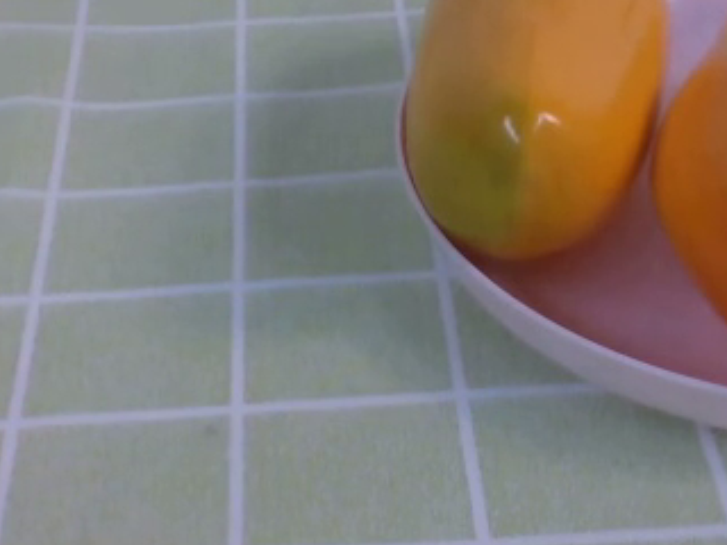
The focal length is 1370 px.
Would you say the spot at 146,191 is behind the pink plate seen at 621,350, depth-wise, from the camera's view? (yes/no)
Yes
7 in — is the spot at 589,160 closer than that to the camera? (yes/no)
No
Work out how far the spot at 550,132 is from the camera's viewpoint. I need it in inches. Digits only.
11.0
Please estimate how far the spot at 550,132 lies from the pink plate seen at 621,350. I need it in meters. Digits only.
0.054
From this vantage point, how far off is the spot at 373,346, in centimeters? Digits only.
30.9
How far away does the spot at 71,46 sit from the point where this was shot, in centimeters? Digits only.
40.8
